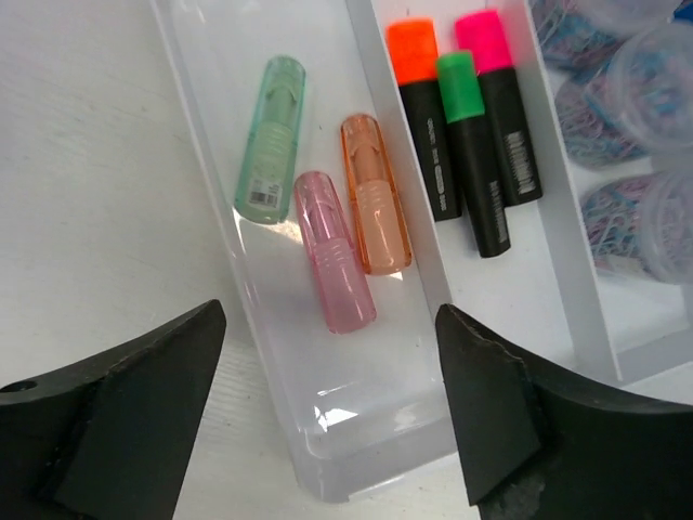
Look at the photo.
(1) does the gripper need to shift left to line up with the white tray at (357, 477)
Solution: No
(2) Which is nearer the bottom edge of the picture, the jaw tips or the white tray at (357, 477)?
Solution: The white tray at (357, 477)
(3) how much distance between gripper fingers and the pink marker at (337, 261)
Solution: Roughly 2.8 in
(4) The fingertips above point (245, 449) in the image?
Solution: Yes
